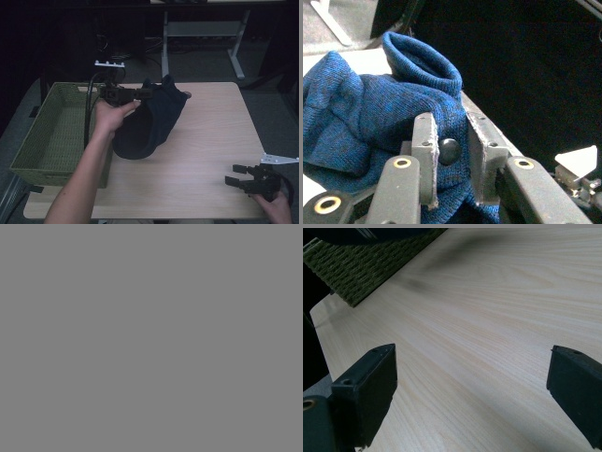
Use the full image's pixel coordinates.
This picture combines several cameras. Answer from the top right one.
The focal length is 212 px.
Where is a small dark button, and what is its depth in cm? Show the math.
Position in the image: (449, 149)
Edge pixels: (449, 138), (449, 165)
Size in the image = 165 - 138 = 27 px
True size ~ 1.3 cm
Depth = focal length * true size / size in the image = 212 * 1.3 / 27 = 10.2 cm
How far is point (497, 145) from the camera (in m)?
0.077
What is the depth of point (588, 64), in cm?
105.3
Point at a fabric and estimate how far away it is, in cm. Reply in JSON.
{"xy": [371, 126], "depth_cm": 11.4}
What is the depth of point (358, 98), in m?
0.122
